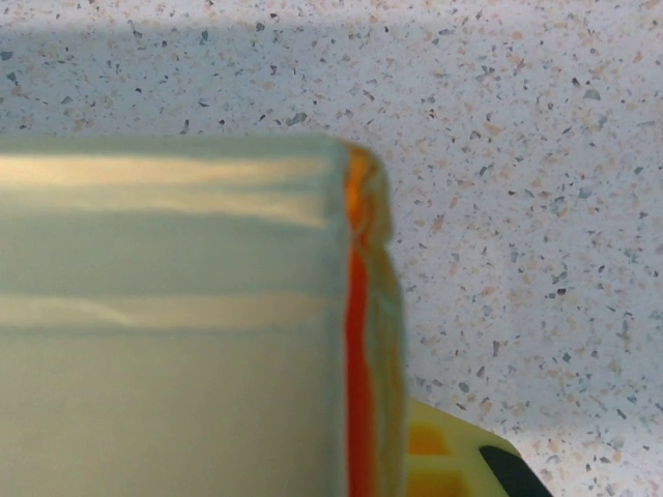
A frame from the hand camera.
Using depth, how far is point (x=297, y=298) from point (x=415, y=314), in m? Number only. 0.037
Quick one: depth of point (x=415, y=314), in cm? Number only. 12.7
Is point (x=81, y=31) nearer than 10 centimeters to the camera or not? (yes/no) no
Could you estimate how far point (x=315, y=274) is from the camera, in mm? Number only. 127
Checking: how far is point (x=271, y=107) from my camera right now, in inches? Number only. 5.5
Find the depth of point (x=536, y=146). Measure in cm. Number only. 13.5
